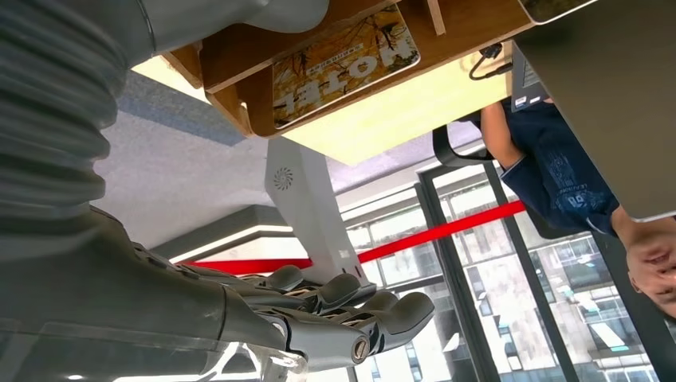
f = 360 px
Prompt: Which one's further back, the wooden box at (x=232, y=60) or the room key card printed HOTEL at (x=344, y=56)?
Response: The wooden box, I'd say.

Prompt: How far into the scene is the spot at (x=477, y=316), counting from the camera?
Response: Approximately 3331 millimetres.

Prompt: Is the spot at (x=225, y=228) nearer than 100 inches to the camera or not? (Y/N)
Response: N

